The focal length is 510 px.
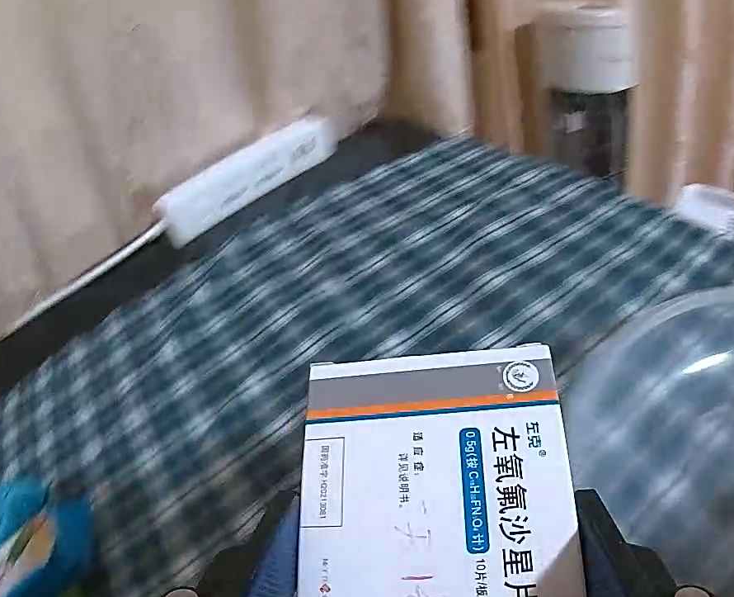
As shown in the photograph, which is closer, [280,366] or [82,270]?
[280,366]

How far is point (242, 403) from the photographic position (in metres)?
0.28

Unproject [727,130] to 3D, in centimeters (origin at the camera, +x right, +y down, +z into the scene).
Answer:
(71.4, -37.8, 81.1)

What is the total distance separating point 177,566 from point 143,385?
0.460 feet

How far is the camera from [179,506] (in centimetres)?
23.0

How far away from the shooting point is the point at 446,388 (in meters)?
0.12

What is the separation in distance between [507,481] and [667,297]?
217mm

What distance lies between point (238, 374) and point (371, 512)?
208 mm

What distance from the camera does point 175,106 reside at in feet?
1.42

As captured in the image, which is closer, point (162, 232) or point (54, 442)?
point (54, 442)

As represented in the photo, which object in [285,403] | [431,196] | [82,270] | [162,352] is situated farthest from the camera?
[82,270]

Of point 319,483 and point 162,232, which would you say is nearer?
point 319,483

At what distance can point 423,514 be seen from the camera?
0.10 m

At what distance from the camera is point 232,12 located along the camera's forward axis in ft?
1.35

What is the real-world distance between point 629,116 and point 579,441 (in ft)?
1.80

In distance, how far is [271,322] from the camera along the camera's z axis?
0.33 meters

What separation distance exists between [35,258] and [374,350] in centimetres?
35.5

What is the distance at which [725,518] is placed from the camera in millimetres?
155

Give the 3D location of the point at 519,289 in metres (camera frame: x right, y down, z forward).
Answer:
(0.089, -0.006, 0.290)

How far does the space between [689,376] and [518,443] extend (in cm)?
16.7

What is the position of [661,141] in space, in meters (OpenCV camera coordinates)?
(0.507, -0.298, 0.768)

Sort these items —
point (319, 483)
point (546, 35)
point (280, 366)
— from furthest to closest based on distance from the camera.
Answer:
1. point (546, 35)
2. point (280, 366)
3. point (319, 483)

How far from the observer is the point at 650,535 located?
161 millimetres
